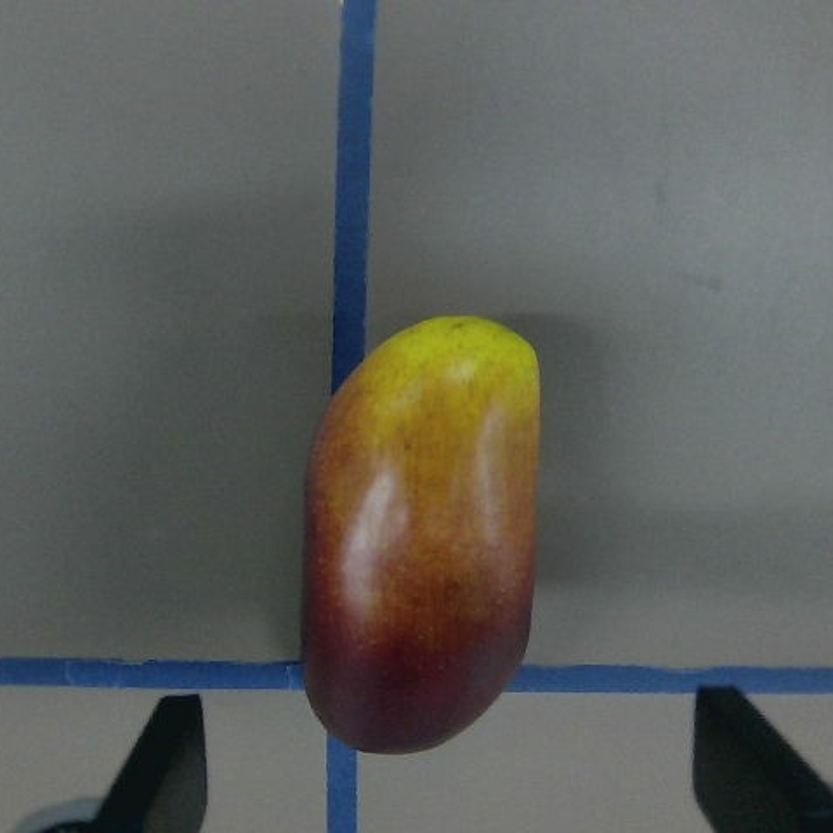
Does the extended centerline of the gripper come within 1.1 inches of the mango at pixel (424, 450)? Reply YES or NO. NO.
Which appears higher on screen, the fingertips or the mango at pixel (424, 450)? The mango at pixel (424, 450).
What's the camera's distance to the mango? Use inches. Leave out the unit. 7.4
